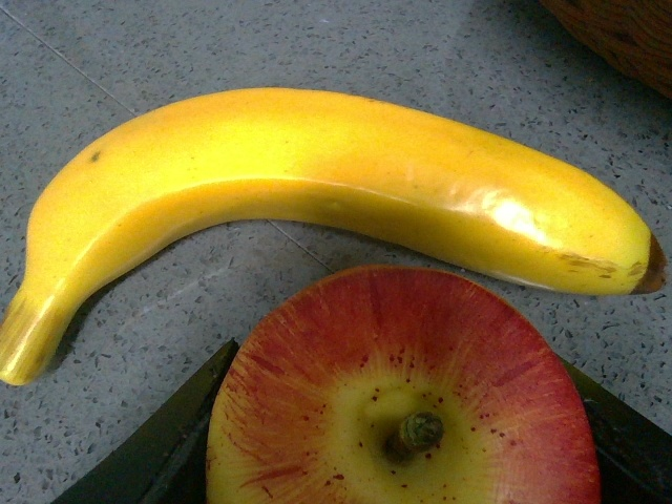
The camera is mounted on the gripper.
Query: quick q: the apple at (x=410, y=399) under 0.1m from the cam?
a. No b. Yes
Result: b. Yes
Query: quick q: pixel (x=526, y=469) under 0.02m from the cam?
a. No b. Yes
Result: a. No
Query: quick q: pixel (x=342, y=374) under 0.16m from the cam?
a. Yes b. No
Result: a. Yes
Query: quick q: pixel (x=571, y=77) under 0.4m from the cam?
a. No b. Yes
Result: b. Yes
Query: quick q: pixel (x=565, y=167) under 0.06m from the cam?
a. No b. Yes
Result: a. No
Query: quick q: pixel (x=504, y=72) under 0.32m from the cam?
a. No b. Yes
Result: b. Yes
